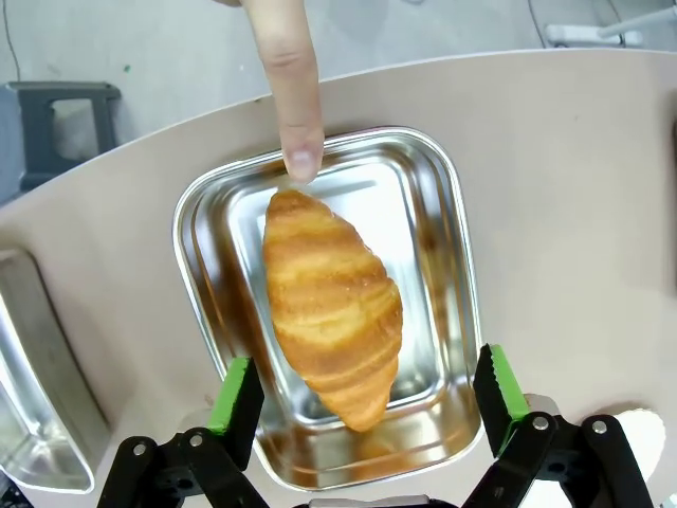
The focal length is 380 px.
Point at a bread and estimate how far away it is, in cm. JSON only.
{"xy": [332, 295], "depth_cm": 17.0}
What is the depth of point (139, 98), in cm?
101.1
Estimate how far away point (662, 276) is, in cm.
23.7
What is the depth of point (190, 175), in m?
0.205
